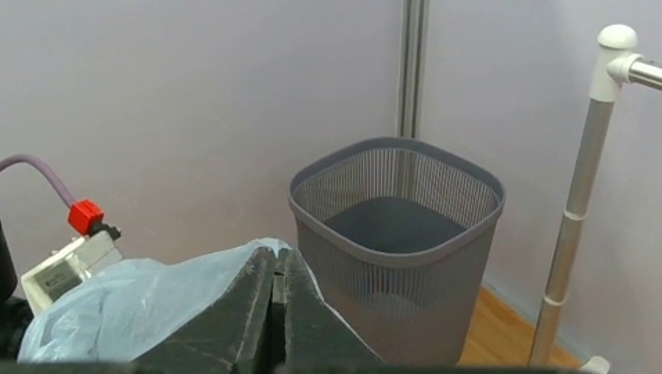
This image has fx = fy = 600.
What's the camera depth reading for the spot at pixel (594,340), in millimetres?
916 mm

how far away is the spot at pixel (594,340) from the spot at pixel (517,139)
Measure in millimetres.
325 mm

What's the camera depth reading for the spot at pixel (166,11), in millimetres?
776 mm

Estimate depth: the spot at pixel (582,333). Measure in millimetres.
933 mm

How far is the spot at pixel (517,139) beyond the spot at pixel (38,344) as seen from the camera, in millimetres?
731 mm

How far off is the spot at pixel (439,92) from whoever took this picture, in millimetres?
1027 mm

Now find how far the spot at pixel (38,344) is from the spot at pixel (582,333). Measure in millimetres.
904 mm

